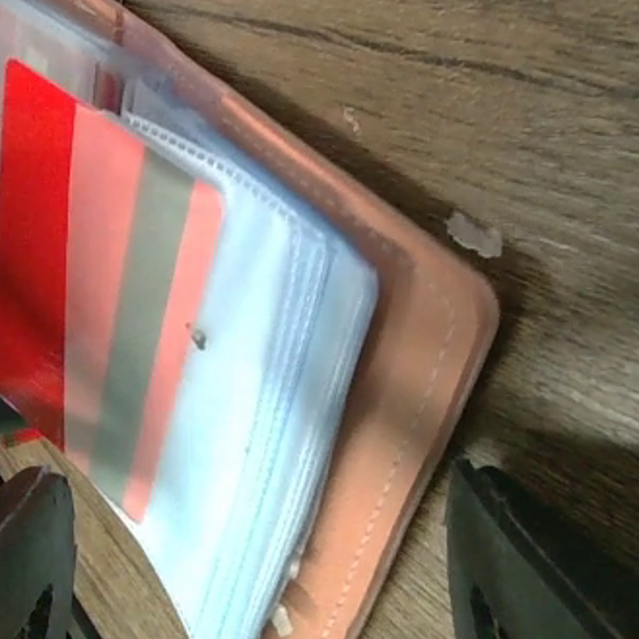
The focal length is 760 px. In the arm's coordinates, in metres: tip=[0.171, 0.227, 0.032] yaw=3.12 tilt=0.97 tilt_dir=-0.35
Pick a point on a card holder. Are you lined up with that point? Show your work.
Card holder: pixel (436, 321)
Going straight down, the gripper lands at: (370, 472)
Gap right in the picture ≈ 0.010 m
Gap up in the picture ≈ 0.023 m
Picture right, in the arm's axes = (cos(yaw), sin(yaw)) = (cos(3.12), sin(3.12)) = (-1.000, 0.022)
Picture up, in the arm's axes = (-sin(yaw), cos(yaw)) = (-0.022, -1.000)
Move = gap right · picture right + gap up · picture up = 0.010 · (-1.000, 0.022) + 0.023 · (-0.022, -1.000) = (-0.011, -0.023) m
New position = tip + move = (0.171, 0.227) + (-0.011, -0.023) = (0.160, 0.204) m
Distance to move = √((-0.011)² + (-0.023)²) = 0.025 m
Lined up (within 0.02 m)? 0.025 ≥ 0.02, so no
